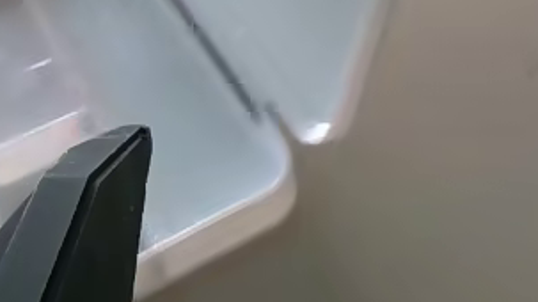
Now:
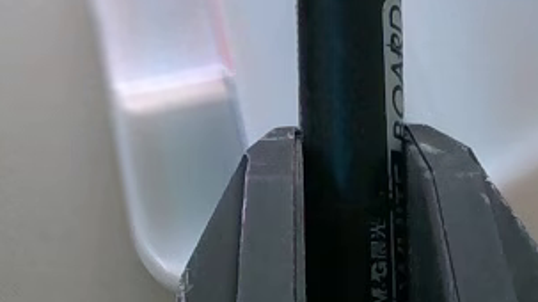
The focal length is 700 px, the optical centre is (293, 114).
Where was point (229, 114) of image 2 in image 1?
hidden
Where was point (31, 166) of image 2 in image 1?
out of view
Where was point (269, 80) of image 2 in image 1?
[126, 111]
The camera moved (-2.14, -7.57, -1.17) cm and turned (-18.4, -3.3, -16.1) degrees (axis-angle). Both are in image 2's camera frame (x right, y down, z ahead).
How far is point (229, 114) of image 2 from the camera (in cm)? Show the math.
Same point in image 1: hidden, so can't triangulate
Depth by eye ≈ 22.6 cm
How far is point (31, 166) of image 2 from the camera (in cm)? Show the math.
Same point in image 1: out of view, so can't triangulate
Depth by eye ≈ 22.5 cm
